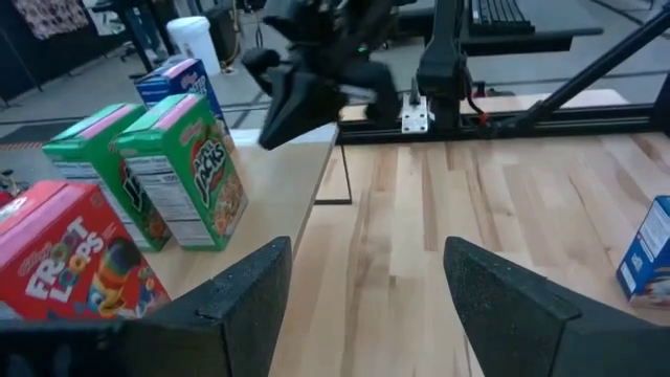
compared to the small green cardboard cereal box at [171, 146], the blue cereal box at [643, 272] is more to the right in this shot.
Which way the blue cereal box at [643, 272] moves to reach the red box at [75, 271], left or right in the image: left.
